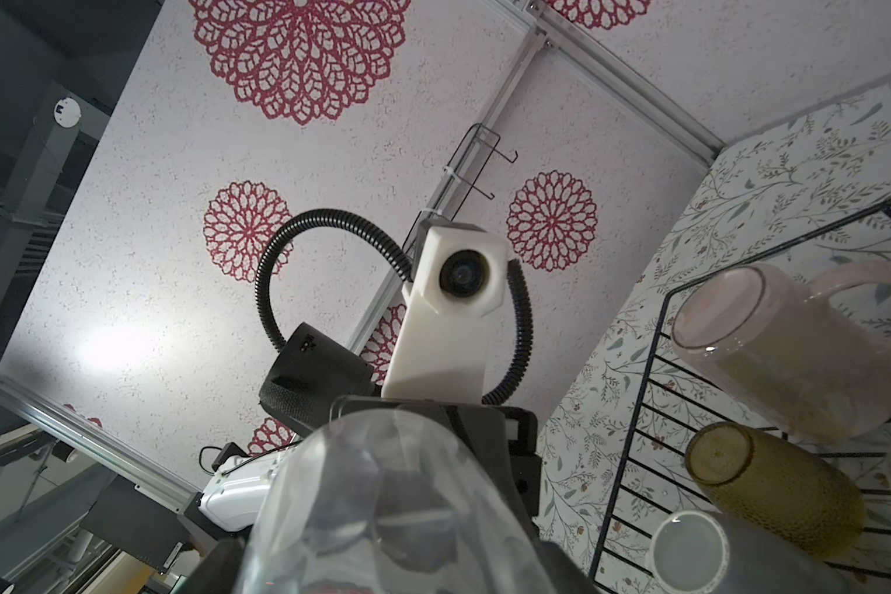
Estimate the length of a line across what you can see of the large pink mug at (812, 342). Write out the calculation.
Actual size: about 12.1 cm
Opposite edges: (811, 281), (814, 441)
Size in the image = sqrt((814 - 811)^2 + (441 - 281)^2) = 160 px
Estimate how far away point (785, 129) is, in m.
0.55
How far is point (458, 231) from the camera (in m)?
0.17
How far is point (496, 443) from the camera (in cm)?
14.6
